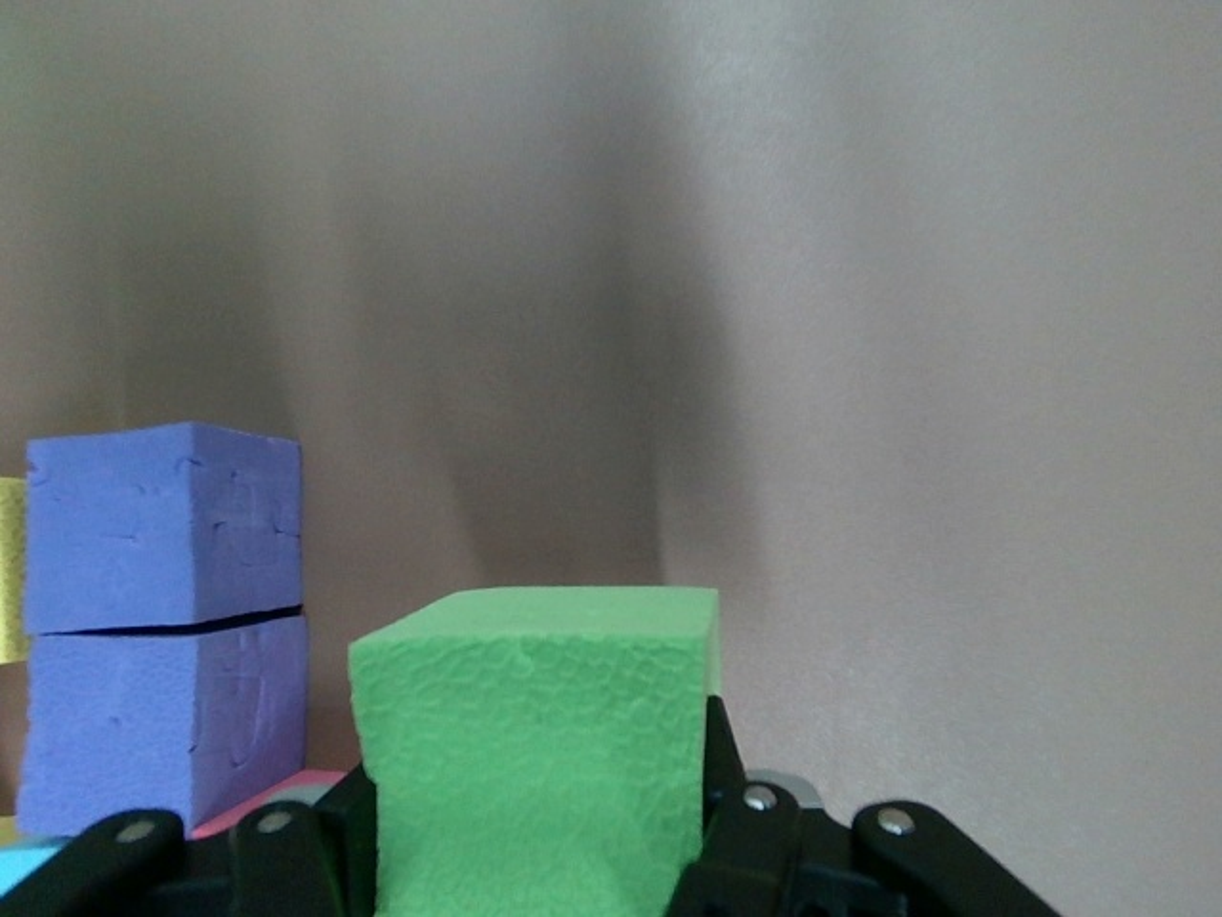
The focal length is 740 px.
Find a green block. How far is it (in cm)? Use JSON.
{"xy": [531, 717], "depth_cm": 11.5}
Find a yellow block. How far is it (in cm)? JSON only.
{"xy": [10, 606], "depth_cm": 23.2}
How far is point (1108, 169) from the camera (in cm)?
25.2
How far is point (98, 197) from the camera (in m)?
0.312
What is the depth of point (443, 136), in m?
0.292
